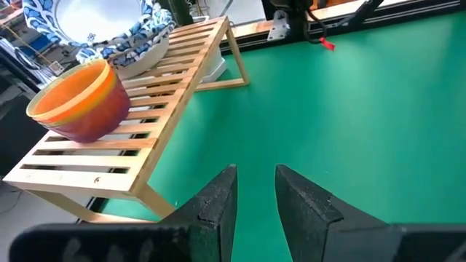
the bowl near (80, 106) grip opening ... 0.10m
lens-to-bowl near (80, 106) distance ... 0.28m
